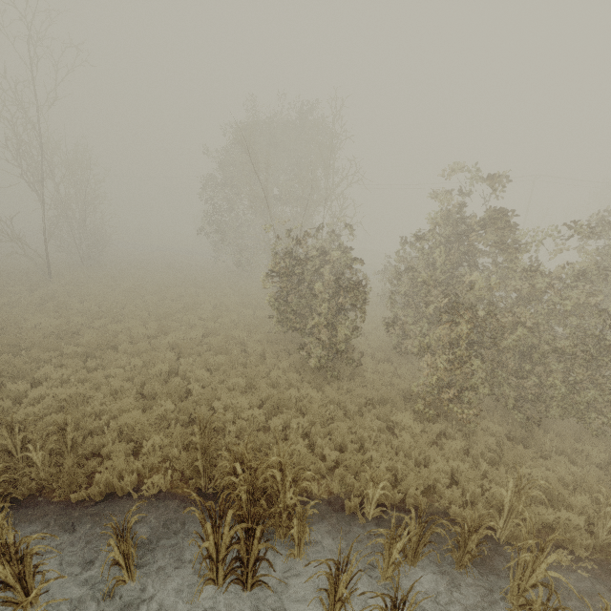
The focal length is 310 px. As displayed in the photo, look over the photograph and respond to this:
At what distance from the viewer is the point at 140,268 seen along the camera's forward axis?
2677 centimetres

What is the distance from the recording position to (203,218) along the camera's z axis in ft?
82.7

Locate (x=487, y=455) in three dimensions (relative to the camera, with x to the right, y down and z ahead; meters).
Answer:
(4.10, 3.39, 6.89)

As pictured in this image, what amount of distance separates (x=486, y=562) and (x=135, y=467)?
6845 millimetres

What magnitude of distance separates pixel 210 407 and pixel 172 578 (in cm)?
417

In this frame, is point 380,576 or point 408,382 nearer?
point 380,576

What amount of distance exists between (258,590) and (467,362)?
633cm

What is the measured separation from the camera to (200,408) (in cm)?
815

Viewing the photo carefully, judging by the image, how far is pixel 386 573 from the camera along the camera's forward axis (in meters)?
4.81

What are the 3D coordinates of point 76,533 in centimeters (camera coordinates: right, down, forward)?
(-395, 394, 528)

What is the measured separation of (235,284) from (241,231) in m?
4.54

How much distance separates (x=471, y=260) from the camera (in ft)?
31.7

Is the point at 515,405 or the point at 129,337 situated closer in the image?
the point at 515,405

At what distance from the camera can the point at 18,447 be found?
5945 mm

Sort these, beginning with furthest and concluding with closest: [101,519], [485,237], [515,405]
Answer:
[485,237] → [515,405] → [101,519]

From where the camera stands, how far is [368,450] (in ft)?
24.5

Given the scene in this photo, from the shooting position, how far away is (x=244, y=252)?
83.4 ft

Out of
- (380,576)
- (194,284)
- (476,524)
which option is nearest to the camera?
(476,524)

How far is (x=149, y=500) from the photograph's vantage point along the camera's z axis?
592cm

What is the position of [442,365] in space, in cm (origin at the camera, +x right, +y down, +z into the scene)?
(344, 150, 766)

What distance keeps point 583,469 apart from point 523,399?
202 cm

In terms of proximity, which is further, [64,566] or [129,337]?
[129,337]

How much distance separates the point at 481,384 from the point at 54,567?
8.99m
